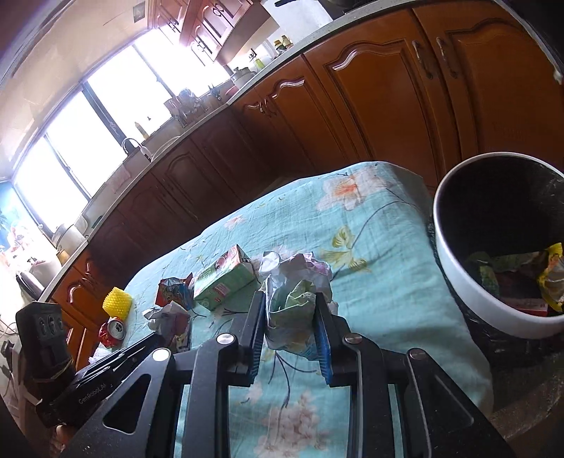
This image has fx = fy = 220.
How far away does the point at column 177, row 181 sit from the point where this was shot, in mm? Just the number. 1318
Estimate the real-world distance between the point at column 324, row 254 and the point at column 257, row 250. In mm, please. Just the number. 113
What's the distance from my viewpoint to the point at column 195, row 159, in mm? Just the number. 1327
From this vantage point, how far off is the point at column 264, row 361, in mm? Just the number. 177
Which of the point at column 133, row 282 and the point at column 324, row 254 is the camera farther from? point at column 133, row 282
